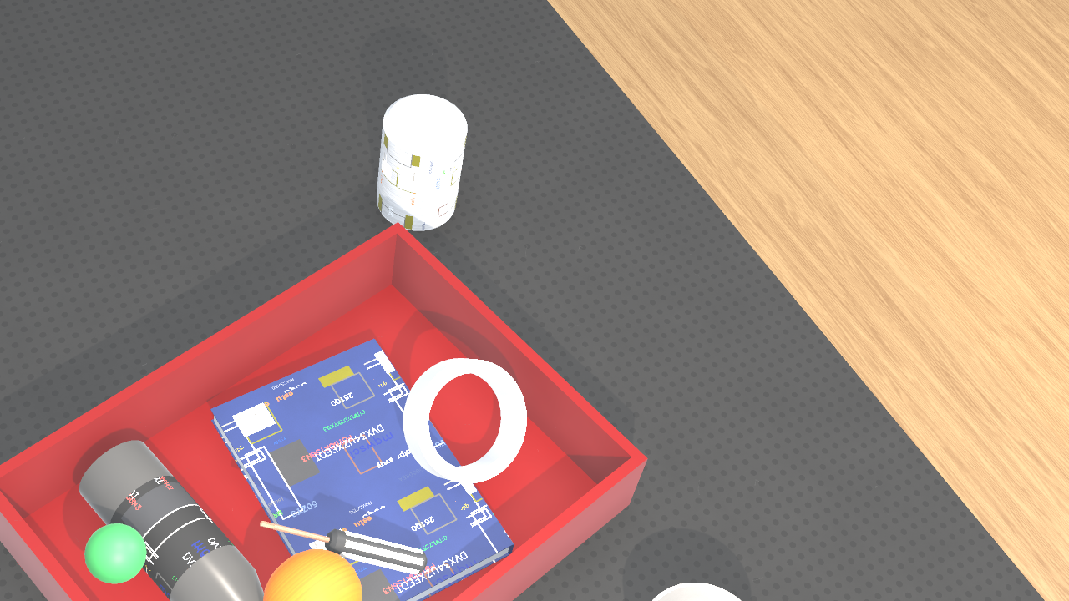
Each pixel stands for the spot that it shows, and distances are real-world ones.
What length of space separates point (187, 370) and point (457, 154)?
1.000 ft

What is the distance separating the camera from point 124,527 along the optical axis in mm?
1046

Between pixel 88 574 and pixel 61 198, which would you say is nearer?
pixel 88 574

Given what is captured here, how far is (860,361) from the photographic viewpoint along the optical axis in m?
2.283

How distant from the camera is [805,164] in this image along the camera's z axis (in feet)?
8.273

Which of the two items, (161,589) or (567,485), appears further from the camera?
(567,485)

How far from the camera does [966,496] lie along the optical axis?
2.160 metres

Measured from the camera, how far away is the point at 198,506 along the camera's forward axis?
1.094 m

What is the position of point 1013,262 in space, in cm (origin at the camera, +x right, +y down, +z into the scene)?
(80.5, -6.4, 245.4)

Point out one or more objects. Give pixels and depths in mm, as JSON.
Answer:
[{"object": "ball", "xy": [115, 553], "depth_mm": 1030}]

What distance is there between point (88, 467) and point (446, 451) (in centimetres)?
28.0

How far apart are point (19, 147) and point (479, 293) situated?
0.443m

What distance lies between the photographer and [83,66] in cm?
140.6

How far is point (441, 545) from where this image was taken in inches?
44.63

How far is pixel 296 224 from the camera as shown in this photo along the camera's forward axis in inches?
52.30

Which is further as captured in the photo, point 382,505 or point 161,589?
point 382,505

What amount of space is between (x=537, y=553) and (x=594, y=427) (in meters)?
0.120

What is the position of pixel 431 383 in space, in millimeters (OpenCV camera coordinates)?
(-80, 64, 1130)
